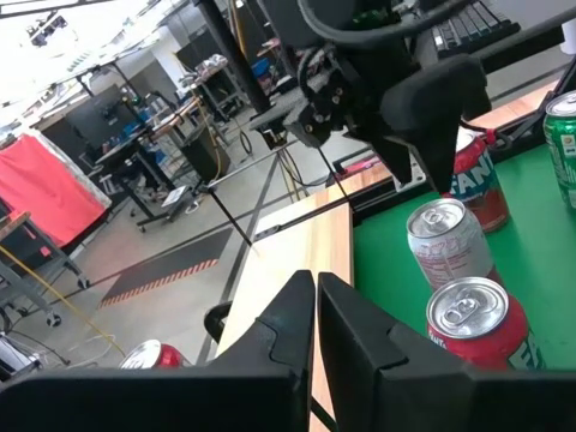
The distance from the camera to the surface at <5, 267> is 11.3 feet.
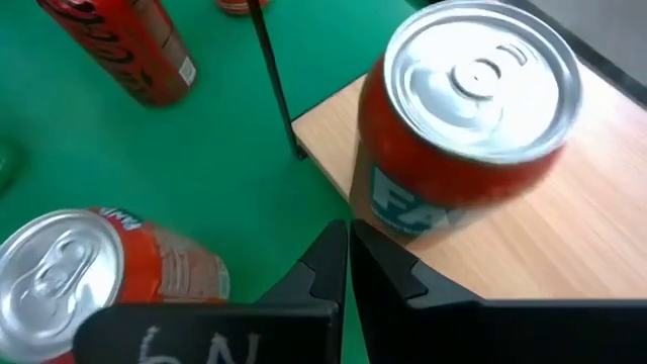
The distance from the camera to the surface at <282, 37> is 1.0 feet.
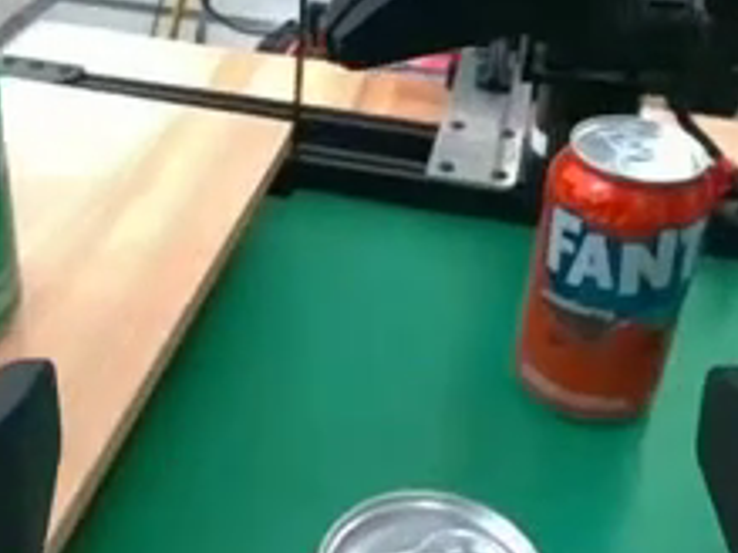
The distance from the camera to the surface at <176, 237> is 1.7 feet.
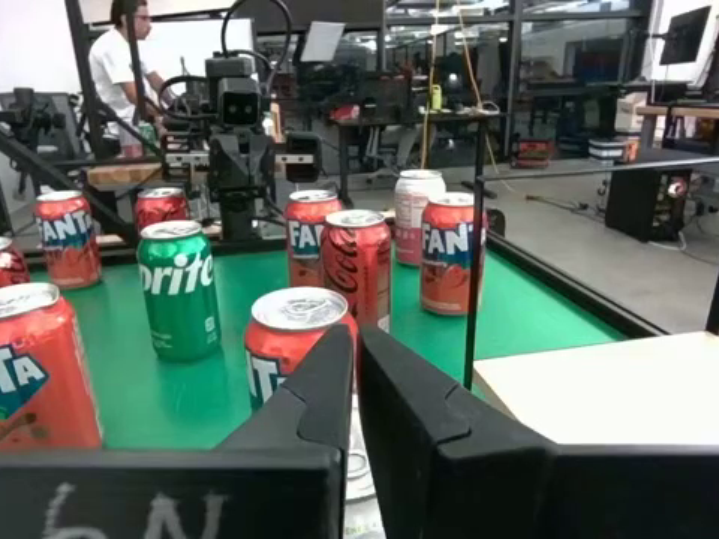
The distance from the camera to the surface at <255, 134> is 1.8 feet.
